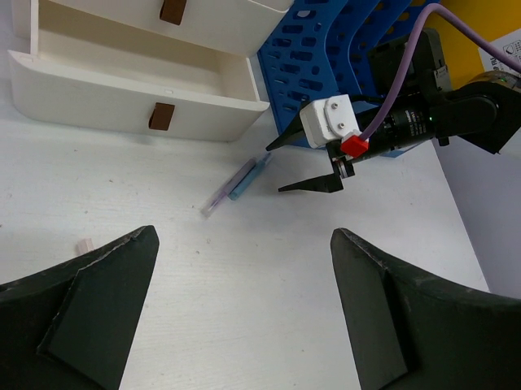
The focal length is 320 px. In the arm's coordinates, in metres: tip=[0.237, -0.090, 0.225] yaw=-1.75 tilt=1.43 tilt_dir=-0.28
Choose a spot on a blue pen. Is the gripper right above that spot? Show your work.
Blue pen: pixel (238, 191)
Going straight down, the gripper lands at: (130, 306)
Offset right in the image ≈ 0.105 m
Offset up in the image ≈ 0.152 m
Image right, in the arm's axes = (cos(yaw), sin(yaw)) = (cos(-1.75), sin(-1.75)) = (-0.178, -0.984)
Image up, in the arm's axes = (-sin(yaw), cos(yaw)) = (0.984, -0.178)
Move = offset right · image right + offset up · image up = 0.105 · (-0.178, -0.984) + 0.152 · (0.984, -0.178) = (0.131, -0.130) m
Target = tip + move = (0.237, -0.090) + (0.131, -0.130) = (0.368, -0.220) m
Length of the move = √(0.131² + (-0.130)²) = 0.185 m
Lined up (within 0.02 m)? 0.185 ≥ 0.02, so no
